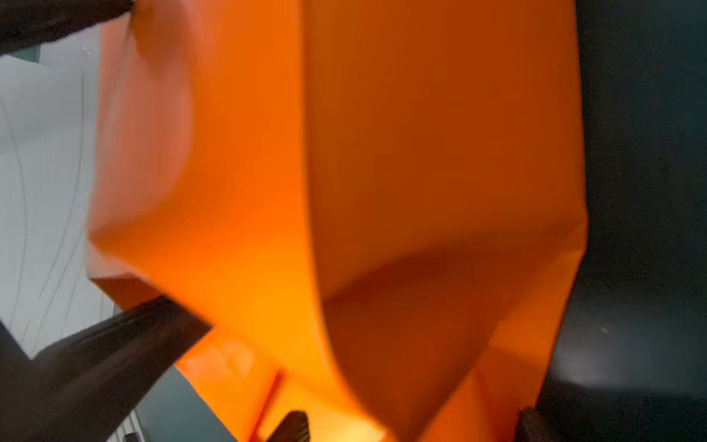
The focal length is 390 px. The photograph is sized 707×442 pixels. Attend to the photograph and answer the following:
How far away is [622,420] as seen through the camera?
0.249 ft

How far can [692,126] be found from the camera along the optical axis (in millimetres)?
66

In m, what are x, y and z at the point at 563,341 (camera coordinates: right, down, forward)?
(0.050, 0.027, 0.087)

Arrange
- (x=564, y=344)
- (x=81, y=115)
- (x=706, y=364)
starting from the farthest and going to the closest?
(x=81, y=115)
(x=564, y=344)
(x=706, y=364)

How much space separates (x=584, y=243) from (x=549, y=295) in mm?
14

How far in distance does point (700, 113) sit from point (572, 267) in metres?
0.038

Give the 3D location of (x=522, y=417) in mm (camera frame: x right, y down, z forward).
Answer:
(38, 41, 83)

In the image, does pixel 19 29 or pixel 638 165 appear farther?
pixel 19 29

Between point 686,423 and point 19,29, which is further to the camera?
point 19,29

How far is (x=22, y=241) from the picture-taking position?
0.542m

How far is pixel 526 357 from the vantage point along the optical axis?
9.0 centimetres

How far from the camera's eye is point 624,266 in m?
0.076

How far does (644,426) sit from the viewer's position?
0.238ft

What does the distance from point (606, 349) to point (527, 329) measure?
17mm

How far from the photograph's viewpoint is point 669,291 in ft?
0.226

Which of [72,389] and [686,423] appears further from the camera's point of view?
[72,389]

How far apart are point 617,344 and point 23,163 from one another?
640 mm

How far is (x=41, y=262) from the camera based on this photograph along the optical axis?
557 mm

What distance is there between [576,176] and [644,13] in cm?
3.6

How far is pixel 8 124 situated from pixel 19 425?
556 mm

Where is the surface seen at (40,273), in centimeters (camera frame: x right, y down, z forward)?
(-39.2, 6.1, 56.0)

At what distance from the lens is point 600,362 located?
80mm

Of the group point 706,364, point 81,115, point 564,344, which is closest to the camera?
point 706,364
